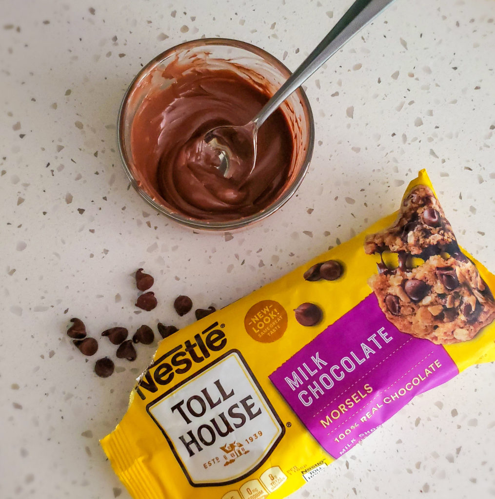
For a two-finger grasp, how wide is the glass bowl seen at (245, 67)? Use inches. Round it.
roughly 4 in
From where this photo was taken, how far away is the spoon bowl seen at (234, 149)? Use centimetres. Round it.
roughly 36 cm
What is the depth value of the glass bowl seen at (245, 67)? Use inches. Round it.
roughly 15 in
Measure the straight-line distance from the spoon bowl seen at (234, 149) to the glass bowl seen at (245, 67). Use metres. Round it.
roughly 0.05 m
